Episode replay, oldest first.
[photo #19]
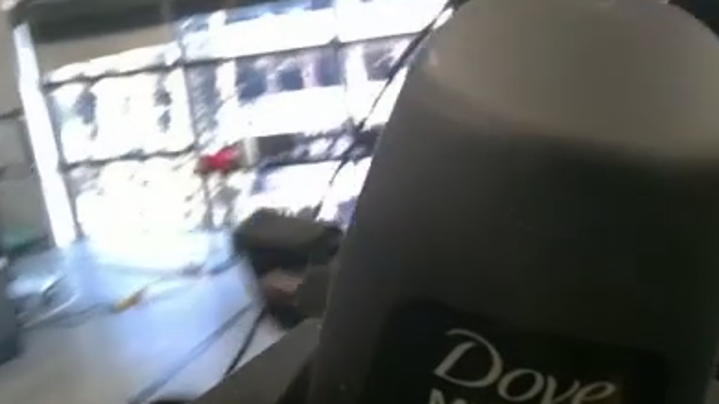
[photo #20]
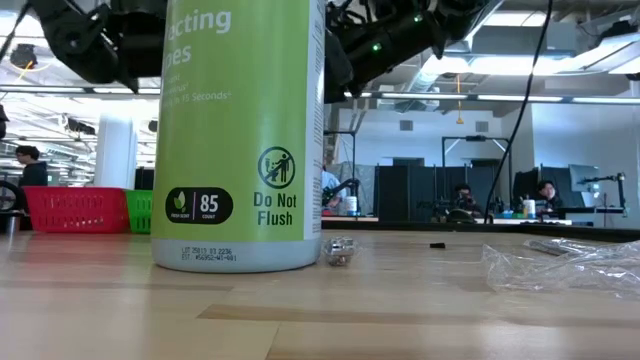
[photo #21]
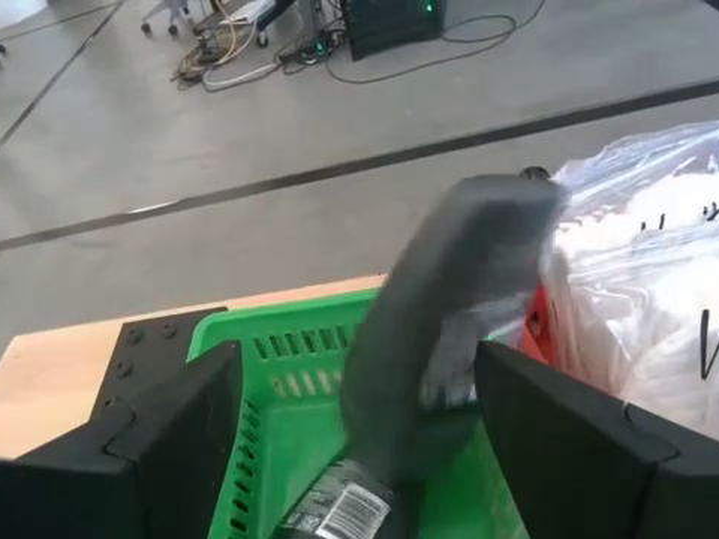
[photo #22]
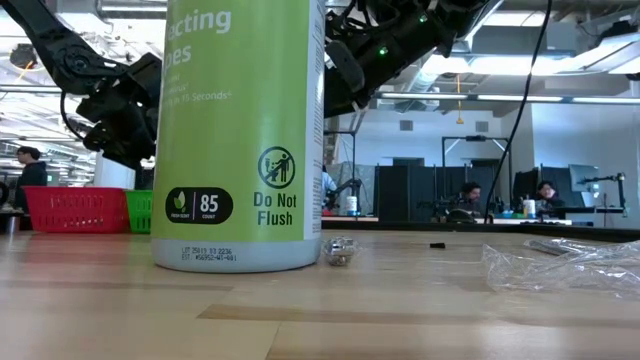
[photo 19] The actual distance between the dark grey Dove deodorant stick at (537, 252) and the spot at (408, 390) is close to 0.02 m.
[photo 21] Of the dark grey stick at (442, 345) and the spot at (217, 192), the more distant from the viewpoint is the spot at (217, 192).
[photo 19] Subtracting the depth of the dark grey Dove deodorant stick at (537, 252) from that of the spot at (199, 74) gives 4.66 m.
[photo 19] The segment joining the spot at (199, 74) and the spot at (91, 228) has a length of 1.60 m.
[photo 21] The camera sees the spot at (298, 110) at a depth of 2.32 m.
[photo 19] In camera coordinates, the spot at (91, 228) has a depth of 5.10 m.
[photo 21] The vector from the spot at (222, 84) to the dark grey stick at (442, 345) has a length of 2.97 m.
